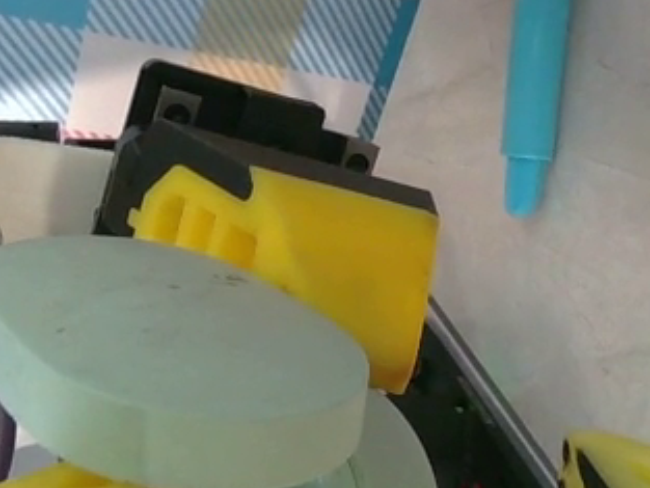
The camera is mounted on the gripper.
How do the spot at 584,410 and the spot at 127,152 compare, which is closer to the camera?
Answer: The spot at 127,152 sits closer.
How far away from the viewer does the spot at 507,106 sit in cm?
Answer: 48.9 centimetres, roughly.
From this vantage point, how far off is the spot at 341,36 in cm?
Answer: Depth: 71.6 centimetres.
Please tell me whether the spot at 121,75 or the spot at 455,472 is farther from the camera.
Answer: Farther: the spot at 121,75
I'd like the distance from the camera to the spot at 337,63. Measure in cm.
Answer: Depth: 72.8 centimetres.
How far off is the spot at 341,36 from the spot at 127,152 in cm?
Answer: Roughly 58.0 centimetres.
